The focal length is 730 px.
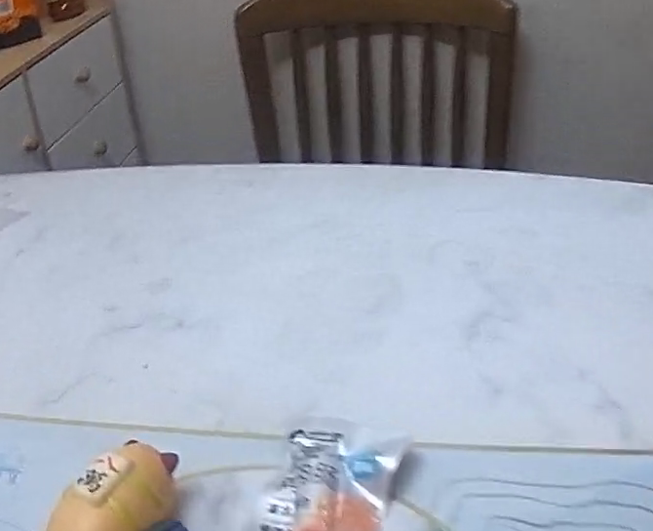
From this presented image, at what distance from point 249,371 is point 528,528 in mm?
187

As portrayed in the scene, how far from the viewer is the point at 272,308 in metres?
0.470

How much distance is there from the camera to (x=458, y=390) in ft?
1.281

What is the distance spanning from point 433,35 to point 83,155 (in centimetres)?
60.9

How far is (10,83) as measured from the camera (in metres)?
0.959

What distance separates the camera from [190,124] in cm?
134.8

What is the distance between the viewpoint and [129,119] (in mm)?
1331

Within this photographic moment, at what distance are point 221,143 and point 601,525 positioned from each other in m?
1.157

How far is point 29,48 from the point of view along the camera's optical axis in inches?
41.85

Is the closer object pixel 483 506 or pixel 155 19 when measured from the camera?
pixel 483 506

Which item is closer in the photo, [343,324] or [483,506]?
[483,506]

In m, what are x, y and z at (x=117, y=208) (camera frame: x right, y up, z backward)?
(-0.181, 0.052, -0.609)

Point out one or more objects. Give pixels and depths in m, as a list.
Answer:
- toy (106, 508): 0.295 m
- marble table (399, 278): 0.483 m
- packet (321, 512): 0.314 m
- wooden chair (374, 73): 1.216 m

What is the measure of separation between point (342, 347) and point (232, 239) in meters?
0.154

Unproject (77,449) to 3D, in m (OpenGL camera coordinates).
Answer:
(-0.143, -0.099, -0.385)

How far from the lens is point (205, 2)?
120.4 cm

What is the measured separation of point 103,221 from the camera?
59.5 cm

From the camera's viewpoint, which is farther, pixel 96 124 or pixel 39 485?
pixel 96 124
